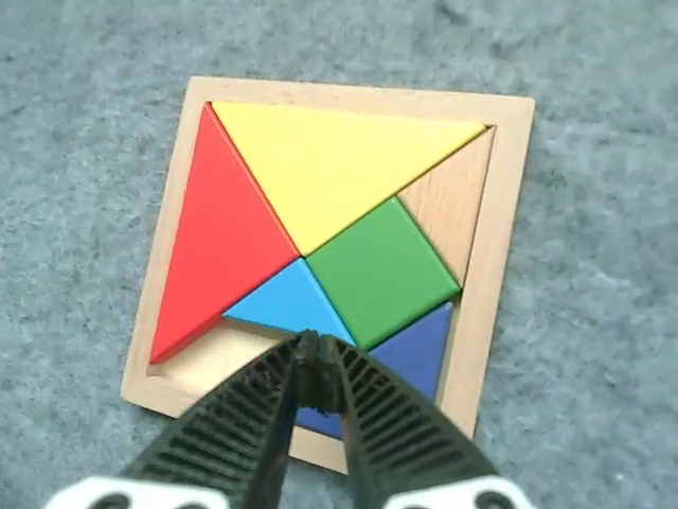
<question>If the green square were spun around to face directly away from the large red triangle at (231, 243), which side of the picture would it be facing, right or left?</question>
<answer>right</answer>
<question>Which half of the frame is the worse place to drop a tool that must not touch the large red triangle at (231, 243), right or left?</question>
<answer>left</answer>
